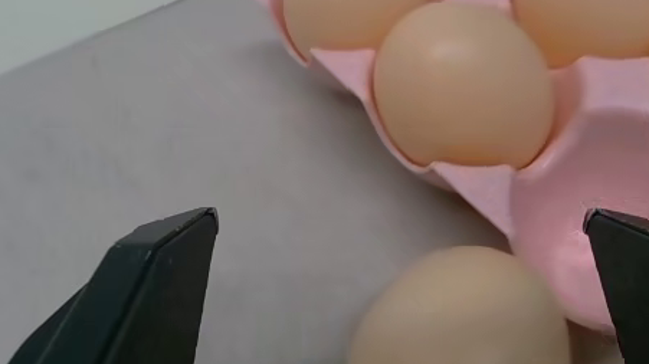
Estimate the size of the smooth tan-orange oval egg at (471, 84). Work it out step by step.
Physical span ~ 3.8 cm
Opposite edges: (373, 82), (551, 87)
Span in pixels = sqrt((551 - 373)**2 + (87 - 82)**2) = 178 px
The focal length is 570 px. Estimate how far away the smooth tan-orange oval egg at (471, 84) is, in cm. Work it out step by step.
Depth = focal length * physical span / span in pixels = 570 * 3.8 / 178 = 12.2 cm
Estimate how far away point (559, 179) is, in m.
0.12
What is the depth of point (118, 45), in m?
0.17
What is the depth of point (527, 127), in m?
0.12
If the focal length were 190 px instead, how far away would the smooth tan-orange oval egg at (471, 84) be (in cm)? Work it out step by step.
Depth = focal length * physical span / span in pixels = 190 * 3.8 / 178 = 4.1 cm
